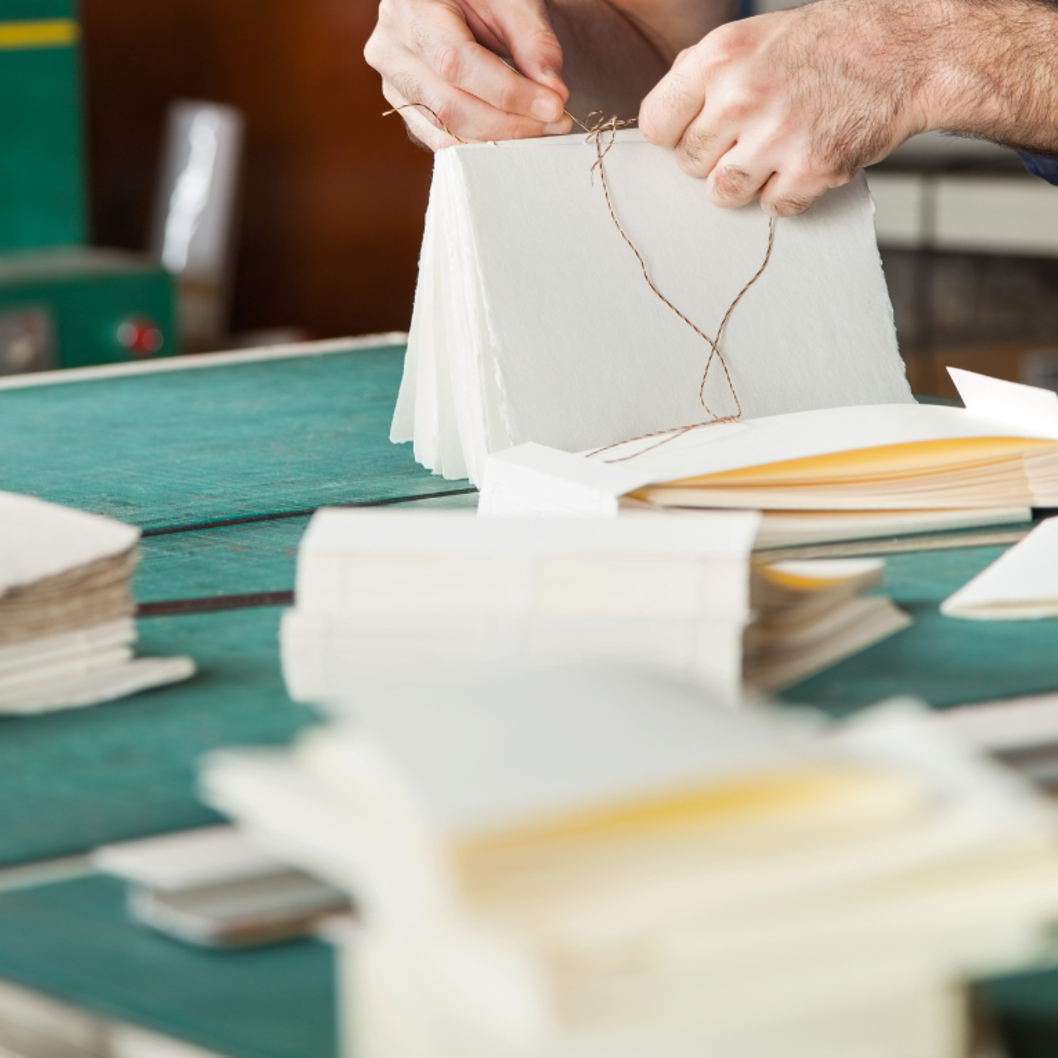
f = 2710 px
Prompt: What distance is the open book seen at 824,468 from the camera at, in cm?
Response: 103.6 centimetres.

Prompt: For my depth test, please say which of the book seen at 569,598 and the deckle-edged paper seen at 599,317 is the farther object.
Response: I think the deckle-edged paper.

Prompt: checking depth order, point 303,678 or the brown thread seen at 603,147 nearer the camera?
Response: Going with point 303,678.

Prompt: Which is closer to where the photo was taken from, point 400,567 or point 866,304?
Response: That's point 400,567.

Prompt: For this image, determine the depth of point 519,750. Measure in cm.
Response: Close to 64.6 centimetres.

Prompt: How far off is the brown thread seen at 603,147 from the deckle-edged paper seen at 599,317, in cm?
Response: roughly 8.0 centimetres

